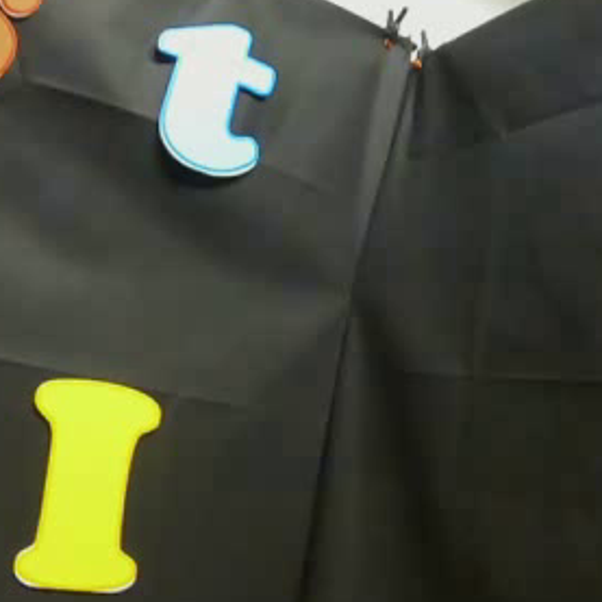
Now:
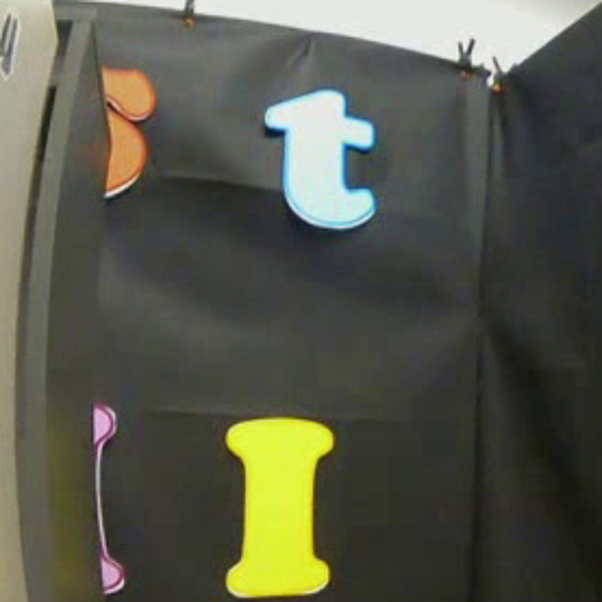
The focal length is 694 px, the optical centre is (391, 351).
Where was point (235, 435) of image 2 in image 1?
[47, 393]
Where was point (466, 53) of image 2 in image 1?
[394, 21]
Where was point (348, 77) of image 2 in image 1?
[262, 17]
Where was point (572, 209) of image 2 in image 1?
[479, 196]
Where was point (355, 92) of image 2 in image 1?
[264, 34]
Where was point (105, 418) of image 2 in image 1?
out of view
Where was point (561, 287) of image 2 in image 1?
[450, 280]
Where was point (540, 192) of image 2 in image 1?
[445, 173]
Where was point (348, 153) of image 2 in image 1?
[242, 96]
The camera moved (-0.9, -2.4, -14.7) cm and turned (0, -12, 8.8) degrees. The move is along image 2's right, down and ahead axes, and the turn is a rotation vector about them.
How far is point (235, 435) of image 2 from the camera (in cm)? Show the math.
Same point in image 1: (47, 393)
Lens distortion: too large to triangulate
Depth: about 100.2 cm
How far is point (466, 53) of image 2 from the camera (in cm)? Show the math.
Same point in image 1: (394, 21)
Lens distortion: too large to triangulate
Depth: about 131.6 cm
